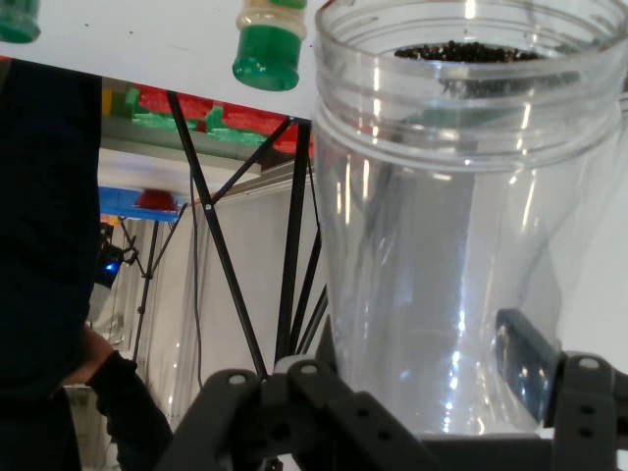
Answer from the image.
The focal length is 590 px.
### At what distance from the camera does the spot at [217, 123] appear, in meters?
~1.133 meters

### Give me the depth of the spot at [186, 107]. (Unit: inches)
~39.8 inches

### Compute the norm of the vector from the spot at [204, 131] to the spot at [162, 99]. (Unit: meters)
~0.257 meters

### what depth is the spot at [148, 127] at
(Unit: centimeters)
~121.0 centimeters

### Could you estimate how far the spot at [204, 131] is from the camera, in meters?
~1.246 meters

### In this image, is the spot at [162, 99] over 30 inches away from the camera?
yes

